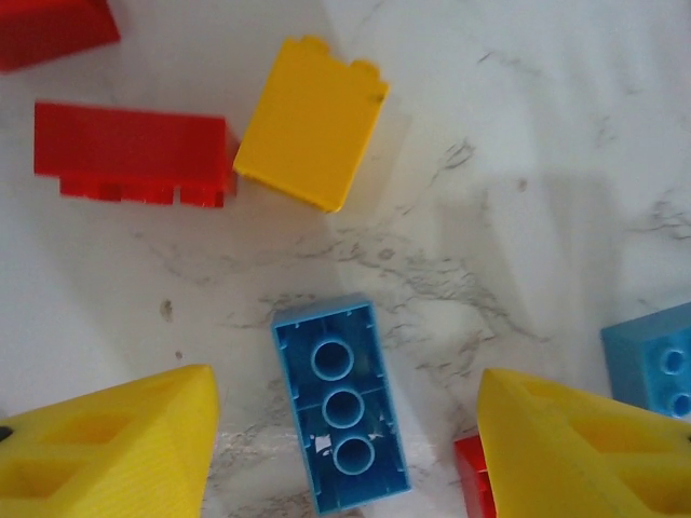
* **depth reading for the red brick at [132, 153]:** 0.110 meters.
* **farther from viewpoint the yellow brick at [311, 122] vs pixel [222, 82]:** Pixel [222, 82].
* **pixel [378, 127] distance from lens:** 0.149 meters.
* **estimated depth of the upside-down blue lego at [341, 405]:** 0.136 meters.
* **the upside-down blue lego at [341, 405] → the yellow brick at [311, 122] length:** 0.087 meters.
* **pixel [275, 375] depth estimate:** 0.151 meters.
